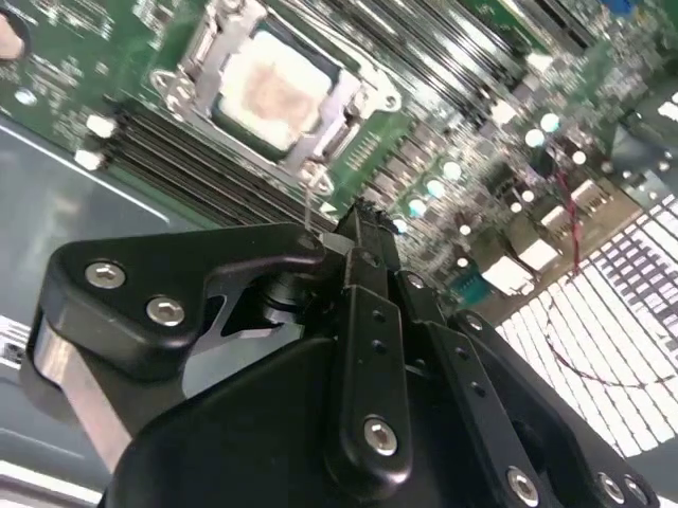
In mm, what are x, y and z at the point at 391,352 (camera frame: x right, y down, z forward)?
(11, 20, 82)

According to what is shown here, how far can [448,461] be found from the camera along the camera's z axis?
0.235ft

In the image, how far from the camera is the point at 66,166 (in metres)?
0.215

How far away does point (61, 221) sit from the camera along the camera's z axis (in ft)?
0.751

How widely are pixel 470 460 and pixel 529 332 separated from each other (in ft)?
0.591

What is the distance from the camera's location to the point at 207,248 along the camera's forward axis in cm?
9.0

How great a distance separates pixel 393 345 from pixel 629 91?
190mm

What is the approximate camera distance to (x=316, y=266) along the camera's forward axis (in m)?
0.109

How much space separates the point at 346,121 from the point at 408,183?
0.156ft

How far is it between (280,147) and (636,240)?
175mm

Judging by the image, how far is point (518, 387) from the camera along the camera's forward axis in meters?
0.098

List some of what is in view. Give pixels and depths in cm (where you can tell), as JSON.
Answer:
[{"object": "thin wire locking lever", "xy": [307, 216]}, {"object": "silvery cpu cover", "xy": [345, 107], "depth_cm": 19.6}]

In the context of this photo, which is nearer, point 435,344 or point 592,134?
point 435,344

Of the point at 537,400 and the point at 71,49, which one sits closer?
the point at 537,400

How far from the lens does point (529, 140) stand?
20.7 cm

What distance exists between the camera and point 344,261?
11.9 cm

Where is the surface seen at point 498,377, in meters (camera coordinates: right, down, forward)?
(0.039, 0.031, 0.102)

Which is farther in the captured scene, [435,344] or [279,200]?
[279,200]
